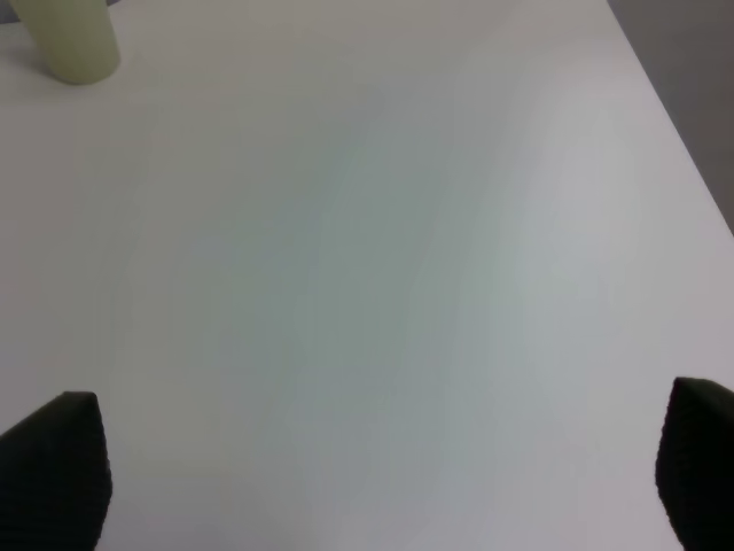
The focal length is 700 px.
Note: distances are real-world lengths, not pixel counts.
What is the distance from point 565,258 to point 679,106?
1.886 feet

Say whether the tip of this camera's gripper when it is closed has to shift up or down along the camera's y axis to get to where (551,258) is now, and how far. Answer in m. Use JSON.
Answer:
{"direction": "up", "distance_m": 0.040}

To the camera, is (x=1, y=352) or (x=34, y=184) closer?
(x=1, y=352)

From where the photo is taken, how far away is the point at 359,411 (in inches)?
13.87

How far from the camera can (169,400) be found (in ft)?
1.155

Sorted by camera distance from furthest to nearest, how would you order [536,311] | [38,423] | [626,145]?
1. [626,145]
2. [536,311]
3. [38,423]

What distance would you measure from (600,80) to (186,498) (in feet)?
1.375

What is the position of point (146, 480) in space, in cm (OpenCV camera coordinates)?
(-10.3, 9.4, 32.7)

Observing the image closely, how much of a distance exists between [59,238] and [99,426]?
33.2cm

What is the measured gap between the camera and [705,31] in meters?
0.795

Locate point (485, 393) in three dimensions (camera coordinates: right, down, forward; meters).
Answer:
(0.060, 0.060, 0.362)

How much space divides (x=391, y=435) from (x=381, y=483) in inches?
0.99

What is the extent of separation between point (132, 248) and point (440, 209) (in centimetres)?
18.9

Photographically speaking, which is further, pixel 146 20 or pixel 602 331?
pixel 146 20

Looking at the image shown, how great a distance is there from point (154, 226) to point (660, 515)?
315mm

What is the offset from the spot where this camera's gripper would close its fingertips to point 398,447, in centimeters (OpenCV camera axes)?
(1.2, 5.3, 22.1)

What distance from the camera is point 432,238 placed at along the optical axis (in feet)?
1.404

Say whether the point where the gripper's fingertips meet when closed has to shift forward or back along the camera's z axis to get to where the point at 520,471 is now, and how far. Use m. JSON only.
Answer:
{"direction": "forward", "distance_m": 0.216}

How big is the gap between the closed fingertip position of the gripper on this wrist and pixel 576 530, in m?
0.235

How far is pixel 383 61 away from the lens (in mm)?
541

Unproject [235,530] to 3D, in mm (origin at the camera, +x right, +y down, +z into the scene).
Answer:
(-60, 113, 314)

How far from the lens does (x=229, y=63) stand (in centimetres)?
53.1

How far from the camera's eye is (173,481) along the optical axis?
0.327 metres

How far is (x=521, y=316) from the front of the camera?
39.3 centimetres

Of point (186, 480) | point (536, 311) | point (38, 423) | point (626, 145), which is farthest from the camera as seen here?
point (626, 145)

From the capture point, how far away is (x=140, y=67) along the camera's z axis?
1.716ft

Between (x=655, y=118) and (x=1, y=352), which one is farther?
(x=655, y=118)
